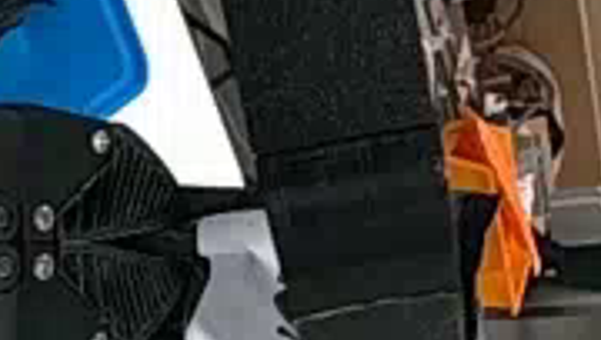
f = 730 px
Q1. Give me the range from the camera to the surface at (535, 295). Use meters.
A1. 4.76 meters

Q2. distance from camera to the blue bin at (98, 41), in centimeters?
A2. 53 centimeters

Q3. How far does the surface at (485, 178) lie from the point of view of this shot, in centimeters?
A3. 124 centimeters

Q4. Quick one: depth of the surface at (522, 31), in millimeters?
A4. 3171 millimeters

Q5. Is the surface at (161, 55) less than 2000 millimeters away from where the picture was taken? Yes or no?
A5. yes

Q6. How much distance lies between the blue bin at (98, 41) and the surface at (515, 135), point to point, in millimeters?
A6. 1271 millimeters

